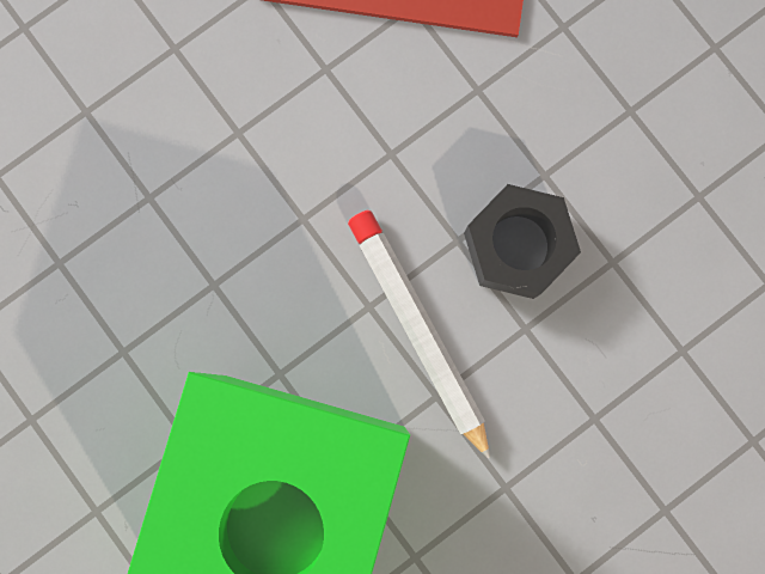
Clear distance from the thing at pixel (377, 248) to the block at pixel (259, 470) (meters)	0.018
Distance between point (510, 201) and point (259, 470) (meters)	0.143
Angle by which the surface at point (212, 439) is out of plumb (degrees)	90
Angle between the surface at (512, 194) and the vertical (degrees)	90
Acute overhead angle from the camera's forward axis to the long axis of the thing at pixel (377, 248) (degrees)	28
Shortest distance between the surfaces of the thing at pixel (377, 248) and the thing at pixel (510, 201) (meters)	0.024
